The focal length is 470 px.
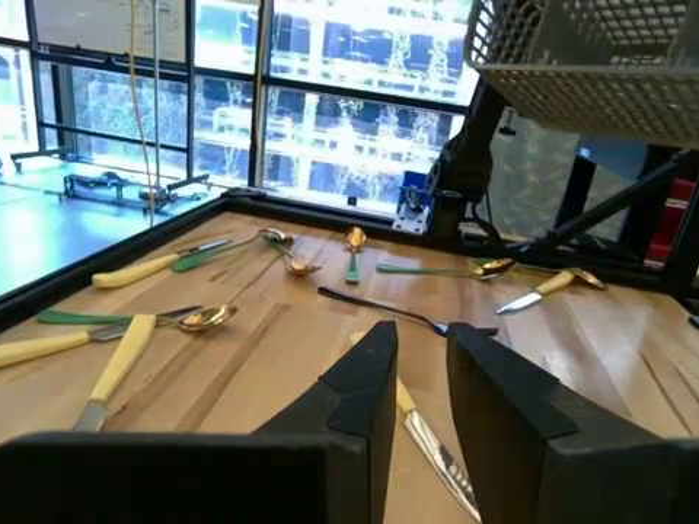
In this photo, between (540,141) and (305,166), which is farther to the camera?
(305,166)

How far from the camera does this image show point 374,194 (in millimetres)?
3504

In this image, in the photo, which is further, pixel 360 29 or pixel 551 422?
pixel 360 29

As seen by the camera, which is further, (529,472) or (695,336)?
(695,336)

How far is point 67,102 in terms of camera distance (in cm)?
357.6

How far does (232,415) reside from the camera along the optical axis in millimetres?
355

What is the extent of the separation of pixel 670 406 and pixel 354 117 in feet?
10.364

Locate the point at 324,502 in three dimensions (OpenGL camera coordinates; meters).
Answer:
(-0.002, -0.018, -0.035)

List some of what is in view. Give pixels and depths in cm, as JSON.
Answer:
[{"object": "cream-handled knife", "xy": [425, 446], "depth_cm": 34.3}]

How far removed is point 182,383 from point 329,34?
3272 millimetres

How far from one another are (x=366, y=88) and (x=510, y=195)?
4.497 feet

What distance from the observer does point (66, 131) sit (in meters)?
3.622

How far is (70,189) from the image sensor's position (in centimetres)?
336.3

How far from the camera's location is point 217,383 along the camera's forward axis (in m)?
0.384

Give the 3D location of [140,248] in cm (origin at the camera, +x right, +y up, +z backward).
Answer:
(-25.5, 1.7, -58.6)

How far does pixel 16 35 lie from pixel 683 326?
4377 millimetres

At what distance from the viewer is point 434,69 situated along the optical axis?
3.170 meters

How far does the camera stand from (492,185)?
253.2 cm
